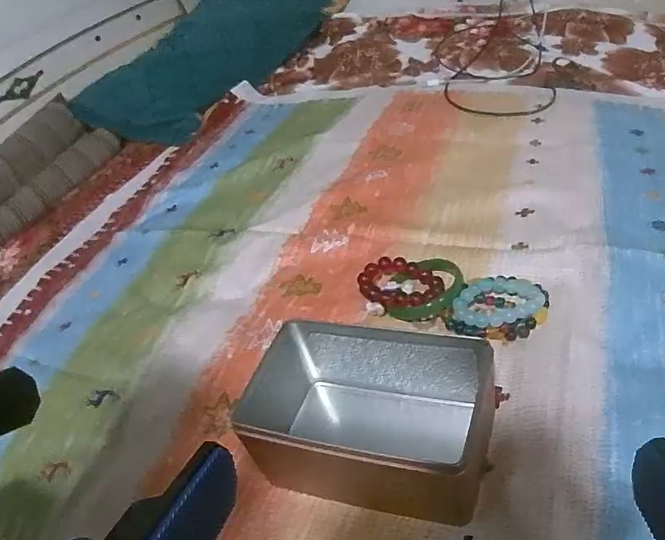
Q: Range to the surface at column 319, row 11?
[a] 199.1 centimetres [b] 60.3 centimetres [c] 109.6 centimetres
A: [c] 109.6 centimetres
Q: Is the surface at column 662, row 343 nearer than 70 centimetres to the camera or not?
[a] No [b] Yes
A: [b] Yes
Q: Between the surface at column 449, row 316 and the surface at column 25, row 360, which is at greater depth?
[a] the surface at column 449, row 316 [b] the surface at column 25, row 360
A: [b] the surface at column 25, row 360
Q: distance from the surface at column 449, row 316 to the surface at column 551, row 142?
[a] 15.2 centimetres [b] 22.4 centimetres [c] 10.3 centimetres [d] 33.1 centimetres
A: [d] 33.1 centimetres
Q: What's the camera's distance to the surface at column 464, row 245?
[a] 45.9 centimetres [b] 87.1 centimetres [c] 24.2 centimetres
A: [a] 45.9 centimetres
